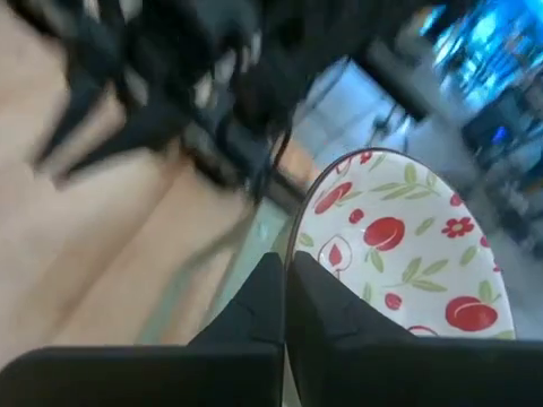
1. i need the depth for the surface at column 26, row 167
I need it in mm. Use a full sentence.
In this image, the depth of the surface at column 26, row 167 is roughly 335 millimetres.
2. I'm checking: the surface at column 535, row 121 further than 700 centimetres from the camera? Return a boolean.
False
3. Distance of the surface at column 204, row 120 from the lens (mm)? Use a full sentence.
Along the camera's viewing axis, the surface at column 204, row 120 is 236 millimetres out.
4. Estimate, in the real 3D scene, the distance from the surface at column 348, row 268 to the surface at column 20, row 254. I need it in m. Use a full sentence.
Measured point to point, the surface at column 348, row 268 and the surface at column 20, row 254 are 0.287 metres apart.
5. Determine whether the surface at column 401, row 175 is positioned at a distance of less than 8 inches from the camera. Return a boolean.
True
